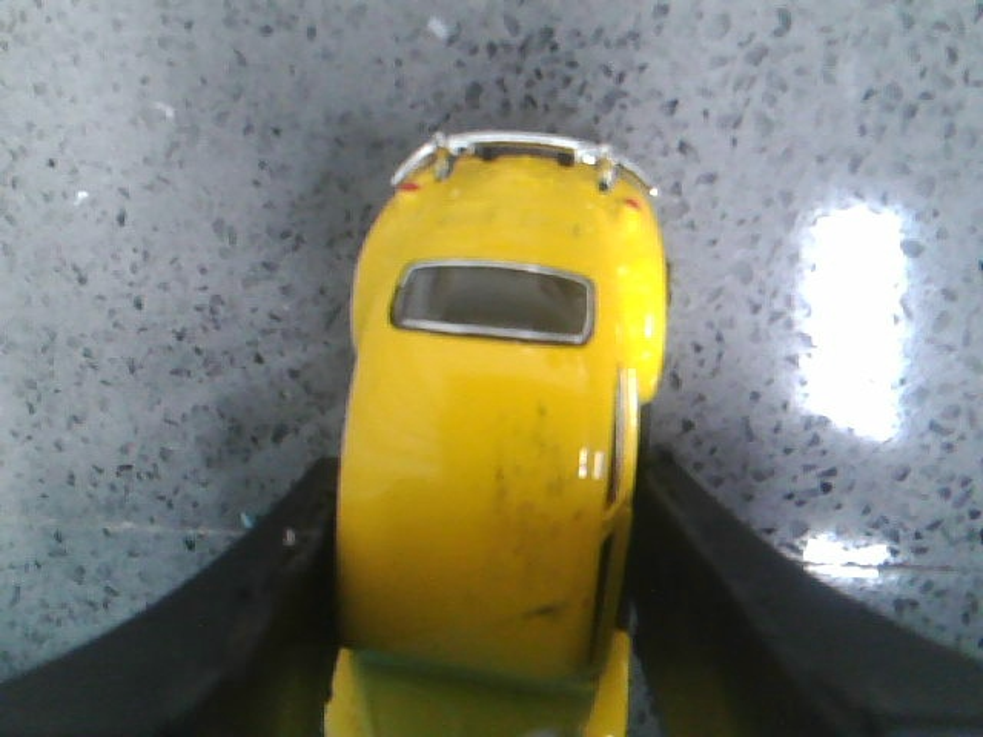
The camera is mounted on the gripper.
Question: the yellow beetle at (510,295), width
Answer: Width-wise, the yellow beetle at (510,295) comes in at 3.3 cm.

